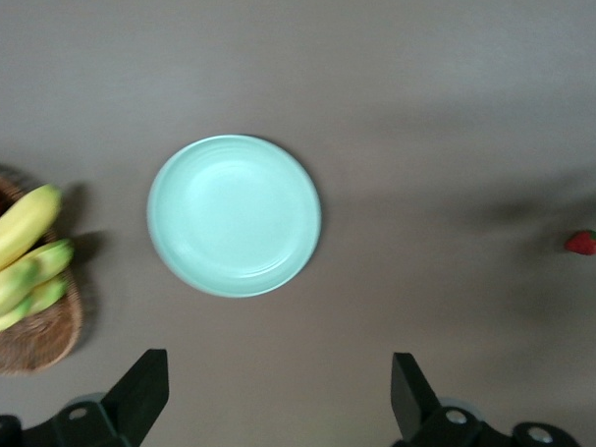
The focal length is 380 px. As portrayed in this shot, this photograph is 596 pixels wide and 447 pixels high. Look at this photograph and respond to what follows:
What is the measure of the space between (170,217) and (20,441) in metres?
0.383

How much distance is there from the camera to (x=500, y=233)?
0.478 metres

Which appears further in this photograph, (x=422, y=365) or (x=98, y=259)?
(x=422, y=365)

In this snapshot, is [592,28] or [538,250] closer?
[592,28]

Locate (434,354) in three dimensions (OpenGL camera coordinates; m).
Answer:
(0.194, -0.185, -0.531)

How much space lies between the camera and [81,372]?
547 mm

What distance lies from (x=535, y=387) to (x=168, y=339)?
537 millimetres

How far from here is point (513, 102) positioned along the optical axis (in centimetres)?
43.2

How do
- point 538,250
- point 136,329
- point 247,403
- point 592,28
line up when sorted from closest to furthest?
point 592,28 → point 538,250 → point 136,329 → point 247,403

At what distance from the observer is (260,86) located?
1.416 feet

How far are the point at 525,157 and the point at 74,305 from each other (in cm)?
58.4

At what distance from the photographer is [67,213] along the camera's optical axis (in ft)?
1.562

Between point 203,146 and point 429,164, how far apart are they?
0.266 metres

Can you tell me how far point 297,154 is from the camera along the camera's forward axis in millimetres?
453

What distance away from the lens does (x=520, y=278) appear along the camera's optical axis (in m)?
0.496

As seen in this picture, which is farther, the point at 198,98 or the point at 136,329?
the point at 136,329

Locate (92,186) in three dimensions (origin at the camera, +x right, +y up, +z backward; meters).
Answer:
(-0.250, 0.045, -0.466)

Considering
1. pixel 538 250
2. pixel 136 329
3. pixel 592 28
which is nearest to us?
pixel 592 28

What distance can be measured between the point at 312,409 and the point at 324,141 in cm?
39.0

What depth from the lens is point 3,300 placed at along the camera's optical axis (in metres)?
0.399

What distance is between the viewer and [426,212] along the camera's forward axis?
471 mm

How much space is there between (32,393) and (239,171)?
45.9cm

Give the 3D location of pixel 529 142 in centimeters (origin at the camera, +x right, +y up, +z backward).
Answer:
(27.5, 9.6, -44.5)
